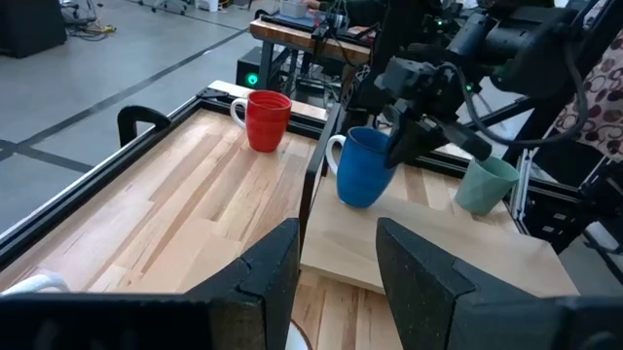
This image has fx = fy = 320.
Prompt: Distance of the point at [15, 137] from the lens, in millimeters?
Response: Close to 1820 millimeters.

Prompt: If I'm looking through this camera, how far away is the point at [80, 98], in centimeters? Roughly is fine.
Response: Looks like 230 centimeters.

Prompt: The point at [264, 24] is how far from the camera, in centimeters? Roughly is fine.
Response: It's about 165 centimeters away.

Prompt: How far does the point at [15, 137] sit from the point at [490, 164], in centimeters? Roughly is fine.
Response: It's about 242 centimeters.

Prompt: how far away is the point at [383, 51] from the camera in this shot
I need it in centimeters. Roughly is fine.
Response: Its depth is about 59 centimeters.

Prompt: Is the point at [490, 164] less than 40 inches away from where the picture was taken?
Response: yep

